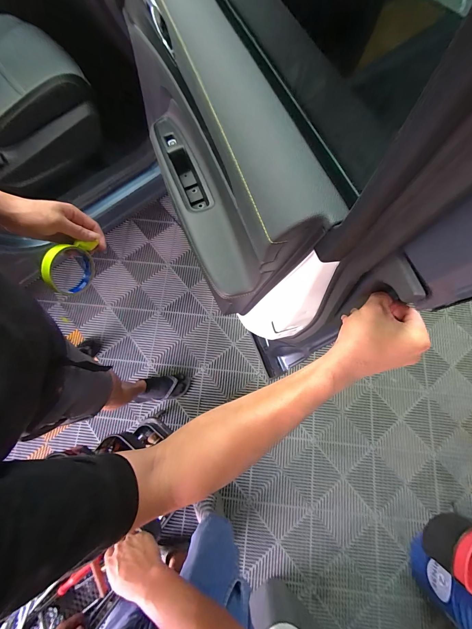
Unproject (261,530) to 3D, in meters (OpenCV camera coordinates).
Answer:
(0.113, 0.943, 1.191)

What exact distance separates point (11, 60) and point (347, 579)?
96.05 inches

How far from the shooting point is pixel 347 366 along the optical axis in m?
0.288

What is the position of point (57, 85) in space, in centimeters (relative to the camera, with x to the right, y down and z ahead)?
(-65.8, -84.3, 100.6)

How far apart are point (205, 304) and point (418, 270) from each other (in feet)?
4.374

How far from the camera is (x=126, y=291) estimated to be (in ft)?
4.994

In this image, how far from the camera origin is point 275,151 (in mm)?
299

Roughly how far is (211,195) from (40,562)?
0.601 metres

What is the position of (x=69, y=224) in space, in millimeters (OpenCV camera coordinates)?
(-271, -147, 445)

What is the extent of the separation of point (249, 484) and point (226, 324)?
2.517 feet

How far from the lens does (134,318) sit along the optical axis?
1.487m

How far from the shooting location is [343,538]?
119.5cm

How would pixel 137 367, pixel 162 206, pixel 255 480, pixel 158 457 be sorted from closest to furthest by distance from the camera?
1. pixel 158 457
2. pixel 255 480
3. pixel 137 367
4. pixel 162 206

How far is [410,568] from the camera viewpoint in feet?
3.777

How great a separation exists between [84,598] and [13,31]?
5.996 feet

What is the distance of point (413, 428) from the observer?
4.334ft

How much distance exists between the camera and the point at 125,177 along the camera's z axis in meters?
1.198

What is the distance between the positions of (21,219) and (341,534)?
1569mm

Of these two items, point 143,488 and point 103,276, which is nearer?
point 143,488

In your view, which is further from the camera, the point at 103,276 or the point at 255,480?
the point at 103,276

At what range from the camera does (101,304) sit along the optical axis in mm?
1494

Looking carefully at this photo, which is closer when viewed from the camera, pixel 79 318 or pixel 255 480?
pixel 255 480

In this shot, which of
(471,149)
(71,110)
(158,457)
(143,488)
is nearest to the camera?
(471,149)
